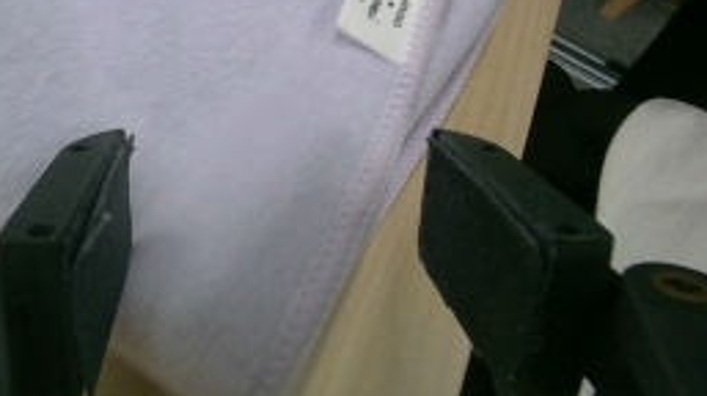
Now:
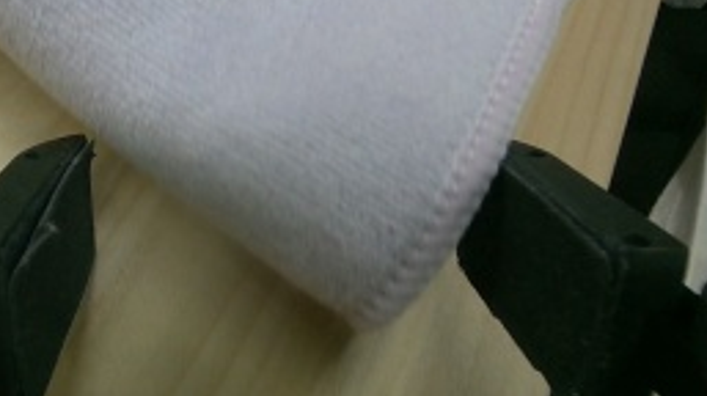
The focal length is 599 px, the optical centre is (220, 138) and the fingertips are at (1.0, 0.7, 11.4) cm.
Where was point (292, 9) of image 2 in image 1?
[172, 166]
